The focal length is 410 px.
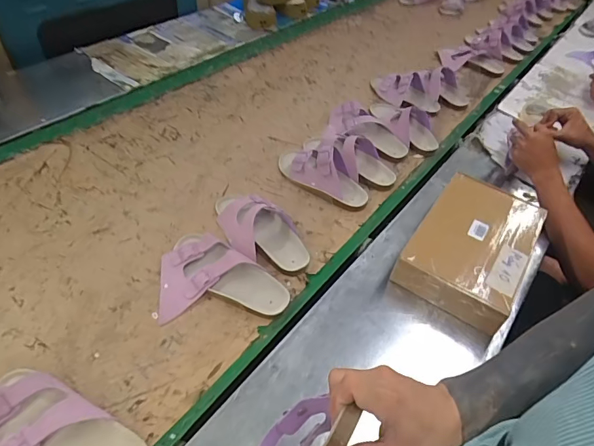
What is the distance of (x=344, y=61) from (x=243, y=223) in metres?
0.835

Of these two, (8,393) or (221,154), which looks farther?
(221,154)

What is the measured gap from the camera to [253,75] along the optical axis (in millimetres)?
1307

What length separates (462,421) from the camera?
37.8 cm

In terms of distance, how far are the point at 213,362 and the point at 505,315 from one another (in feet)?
1.551

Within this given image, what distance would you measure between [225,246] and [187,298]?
0.116m

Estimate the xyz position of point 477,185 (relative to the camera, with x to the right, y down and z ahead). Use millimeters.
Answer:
(382, -78, 849)

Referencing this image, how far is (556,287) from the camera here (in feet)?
3.593

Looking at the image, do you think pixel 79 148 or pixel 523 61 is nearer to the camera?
pixel 79 148

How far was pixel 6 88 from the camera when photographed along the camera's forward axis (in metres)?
1.284

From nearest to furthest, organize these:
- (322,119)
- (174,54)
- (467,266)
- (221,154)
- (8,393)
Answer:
(8,393), (467,266), (221,154), (322,119), (174,54)

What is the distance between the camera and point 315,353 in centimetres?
66.4

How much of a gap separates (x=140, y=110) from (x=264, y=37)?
2.016 ft

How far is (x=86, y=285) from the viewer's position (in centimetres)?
73.3

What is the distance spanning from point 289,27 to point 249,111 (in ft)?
2.301

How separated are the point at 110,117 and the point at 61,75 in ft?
1.241

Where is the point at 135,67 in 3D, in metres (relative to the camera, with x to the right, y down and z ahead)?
(-0.498, -0.483, 1.318)

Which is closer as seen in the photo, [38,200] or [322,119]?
[38,200]

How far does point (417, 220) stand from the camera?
35.35 inches

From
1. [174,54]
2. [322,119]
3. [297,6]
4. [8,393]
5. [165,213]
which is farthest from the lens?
[297,6]

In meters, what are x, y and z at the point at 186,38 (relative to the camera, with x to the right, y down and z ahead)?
(-0.391, -0.659, 1.504)

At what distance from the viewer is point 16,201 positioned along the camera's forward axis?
86.9 centimetres

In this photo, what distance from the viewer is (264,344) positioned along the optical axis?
26.43 inches
